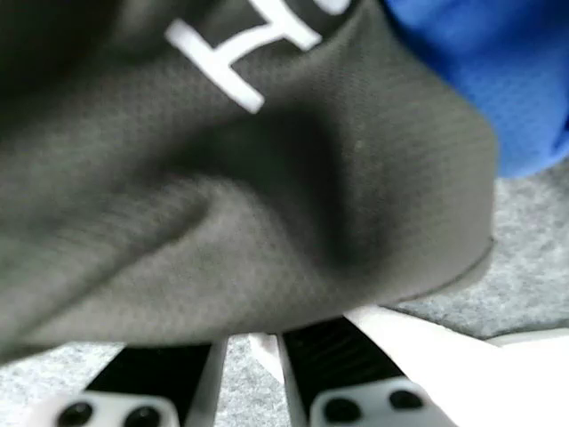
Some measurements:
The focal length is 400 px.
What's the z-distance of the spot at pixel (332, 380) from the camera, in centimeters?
8 cm
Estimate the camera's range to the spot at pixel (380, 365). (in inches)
3 in
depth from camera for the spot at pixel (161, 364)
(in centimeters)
8 cm
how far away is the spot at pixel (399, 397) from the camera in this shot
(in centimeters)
8 cm
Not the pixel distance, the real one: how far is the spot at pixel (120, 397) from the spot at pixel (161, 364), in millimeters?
12 mm
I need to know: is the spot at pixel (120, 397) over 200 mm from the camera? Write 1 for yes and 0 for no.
0
